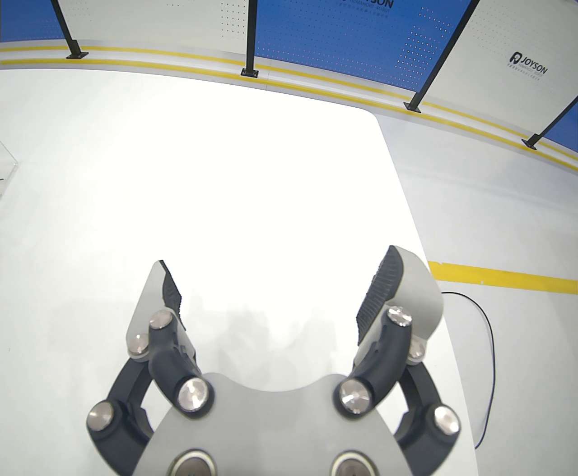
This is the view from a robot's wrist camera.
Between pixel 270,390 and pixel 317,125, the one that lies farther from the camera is pixel 317,125.
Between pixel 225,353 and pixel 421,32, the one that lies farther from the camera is pixel 421,32.
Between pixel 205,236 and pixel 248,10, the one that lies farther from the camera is pixel 248,10.
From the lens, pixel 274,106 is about 0.382 m away.
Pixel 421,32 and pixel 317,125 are 1.908 m apart.
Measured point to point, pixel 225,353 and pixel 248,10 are 1.781 m apart.
